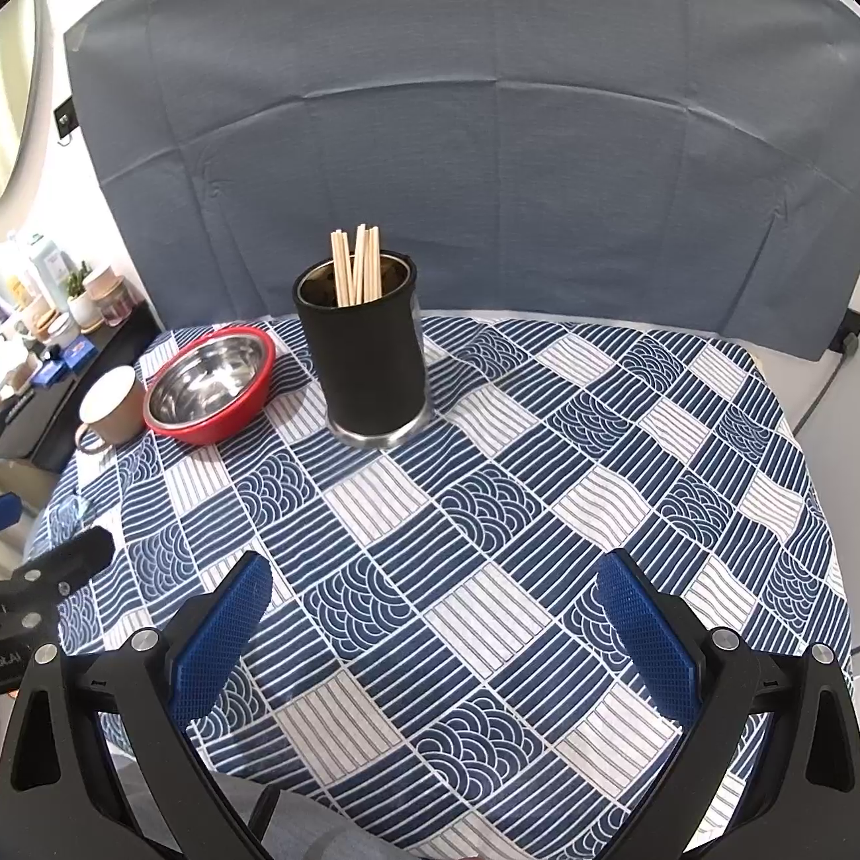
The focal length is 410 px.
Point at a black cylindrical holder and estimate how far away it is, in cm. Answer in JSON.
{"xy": [366, 350], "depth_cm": 32.4}
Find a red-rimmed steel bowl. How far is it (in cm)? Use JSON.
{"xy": [212, 389], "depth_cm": 45.9}
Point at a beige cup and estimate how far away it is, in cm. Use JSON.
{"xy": [112, 407], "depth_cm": 39.3}
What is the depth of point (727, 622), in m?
0.258
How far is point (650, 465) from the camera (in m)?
0.368
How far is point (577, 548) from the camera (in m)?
0.323
